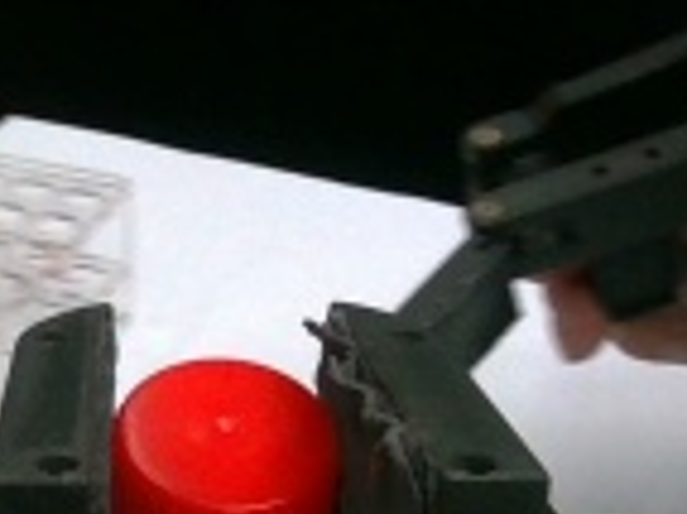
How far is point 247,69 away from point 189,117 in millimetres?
102

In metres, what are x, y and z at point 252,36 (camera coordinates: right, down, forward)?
(-0.096, -0.221, 1.079)

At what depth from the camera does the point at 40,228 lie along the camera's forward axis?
41.0 cm

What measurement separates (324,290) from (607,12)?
506 mm

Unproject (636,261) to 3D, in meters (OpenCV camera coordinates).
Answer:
(0.061, 0.002, 0.242)

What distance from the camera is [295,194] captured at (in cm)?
59.7

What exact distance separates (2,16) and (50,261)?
960 millimetres

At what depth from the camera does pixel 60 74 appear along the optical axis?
48.82 inches

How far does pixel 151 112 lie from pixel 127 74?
2.03 inches

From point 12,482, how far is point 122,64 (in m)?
1.16

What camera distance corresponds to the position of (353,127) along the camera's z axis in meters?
1.07

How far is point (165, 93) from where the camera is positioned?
1.16 meters

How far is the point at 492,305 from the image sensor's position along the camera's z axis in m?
0.23

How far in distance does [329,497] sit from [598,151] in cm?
17.1

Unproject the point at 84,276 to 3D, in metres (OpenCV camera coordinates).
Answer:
(-0.115, 0.008, 0.452)

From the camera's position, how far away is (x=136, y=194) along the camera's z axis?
1.912 feet

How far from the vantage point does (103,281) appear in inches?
17.77

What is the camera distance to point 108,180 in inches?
17.35
